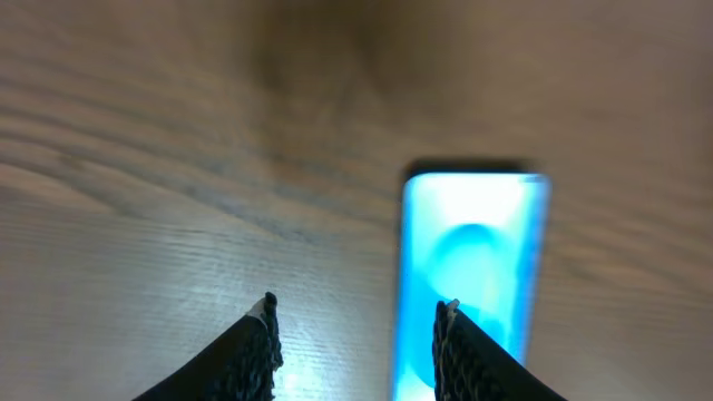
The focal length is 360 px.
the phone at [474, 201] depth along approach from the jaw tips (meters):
0.10
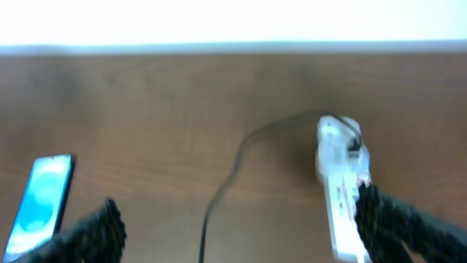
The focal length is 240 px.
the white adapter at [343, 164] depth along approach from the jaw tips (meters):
0.21
